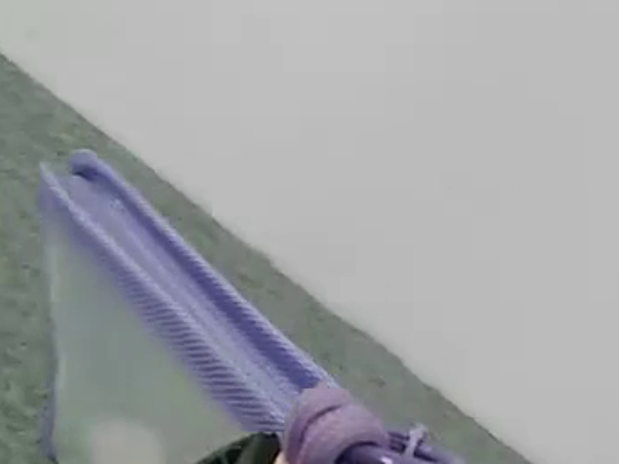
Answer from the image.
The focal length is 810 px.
Along the optical axis, what's the offset from the spot at (x=45, y=421) to the spot at (x=533, y=423) in centimeters?
The spot at (x=533, y=423) is 22.5 cm farther back.
Along the optical axis, what's the offset from the spot at (x=11, y=319) to the spot at (x=278, y=310) in centimeters?
The spot at (x=278, y=310) is 13.4 cm farther back.
How far from the camera would you say the spot at (x=180, y=6) is in centimeters?
I'd say 47.9 cm.
How far away does the spot at (x=448, y=198) sit from the point where this was shot in centimeters?
Somewhere near 49.0 cm.
In this picture, how far from the camera is the spot at (x=470, y=205) in centimeters?
The camera is 48.8 cm from the spot at (x=470, y=205).
In three-dimensional space, how far apart are the spot at (x=278, y=310) and the spot at (x=11, y=319) in centimeters?
Roughly 17.2 cm in a straight line.
